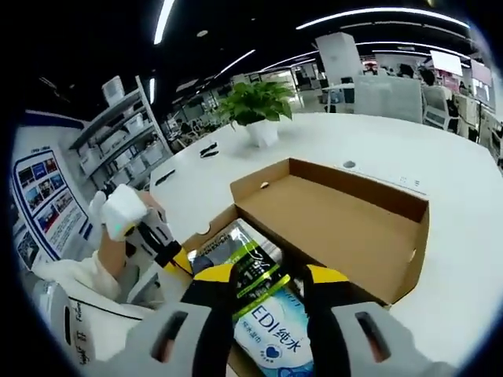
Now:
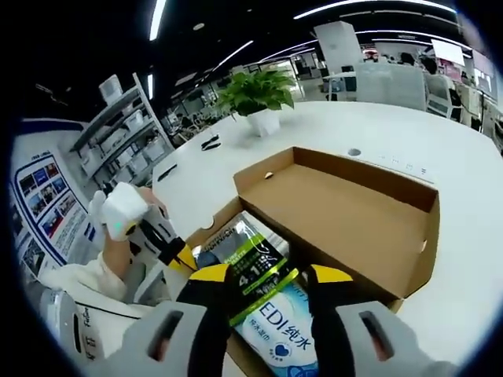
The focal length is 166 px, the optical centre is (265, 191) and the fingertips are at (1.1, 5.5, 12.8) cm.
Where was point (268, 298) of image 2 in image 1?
[260, 302]
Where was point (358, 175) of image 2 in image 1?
[352, 187]
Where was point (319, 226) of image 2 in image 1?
[311, 235]
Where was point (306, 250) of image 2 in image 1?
[298, 257]
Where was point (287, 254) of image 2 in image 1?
[279, 260]
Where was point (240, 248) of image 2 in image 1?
[234, 254]
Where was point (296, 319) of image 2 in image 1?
[287, 322]
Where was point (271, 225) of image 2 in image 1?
[265, 233]
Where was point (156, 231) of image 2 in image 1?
[154, 234]
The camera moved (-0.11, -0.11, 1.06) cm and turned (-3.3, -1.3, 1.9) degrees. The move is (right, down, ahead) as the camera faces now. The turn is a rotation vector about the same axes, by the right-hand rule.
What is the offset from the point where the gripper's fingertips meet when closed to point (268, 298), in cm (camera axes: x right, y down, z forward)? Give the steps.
Match in image 1: (260, 302)
Lens distortion: too large to triangulate
Estimated depth ≈ 16.5 cm
Right of the camera ≈ 0.4 cm
Down from the camera ≈ 12.6 cm
From the fingertips = (right, down, depth) - fingertips = (0.4, 12.6, 16.5) - (1.1, 5.5, 12.8) = (-0.7, 7.1, 3.7) cm
Is that point where the fingertips would close? no
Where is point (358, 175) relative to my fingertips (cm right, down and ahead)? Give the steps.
Match in image 1: (352, 187)
Lens distortion: too large to triangulate
Estimated depth ≈ 24.9 cm
Right of the camera ≈ 15.9 cm
Down from the camera ≈ -2.7 cm
From the fingertips = (right, down, depth) - fingertips = (15.9, -2.7, 24.9) - (1.1, 5.5, 12.8) = (14.8, -8.2, 12.1) cm
Is that point where the fingertips would close? no
